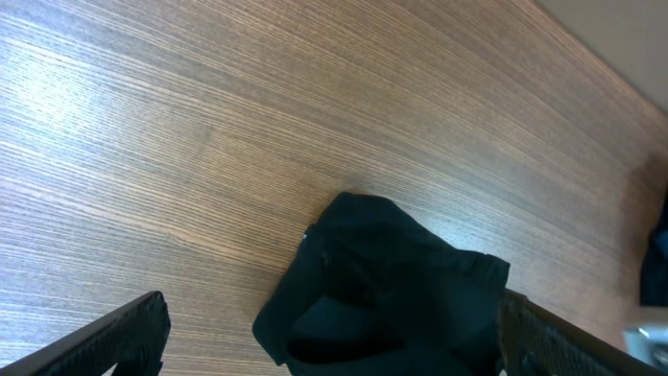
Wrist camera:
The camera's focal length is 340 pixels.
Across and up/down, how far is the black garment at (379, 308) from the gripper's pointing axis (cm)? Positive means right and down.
(4.5, 18.3)
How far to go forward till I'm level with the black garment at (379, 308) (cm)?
18.0
